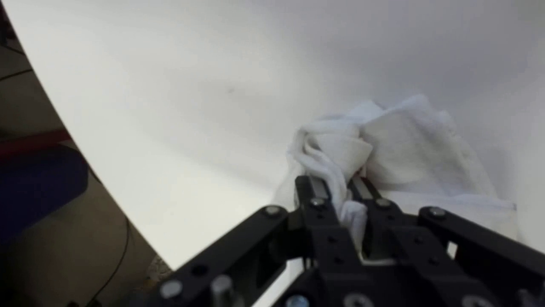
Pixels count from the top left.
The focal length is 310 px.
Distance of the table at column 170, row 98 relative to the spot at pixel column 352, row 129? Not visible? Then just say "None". About 114 millimeters.
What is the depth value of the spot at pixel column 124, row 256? About 1332 millimeters.
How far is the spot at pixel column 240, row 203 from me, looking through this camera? About 205 millimeters.
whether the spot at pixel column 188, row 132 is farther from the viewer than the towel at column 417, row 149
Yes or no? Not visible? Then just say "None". Yes.
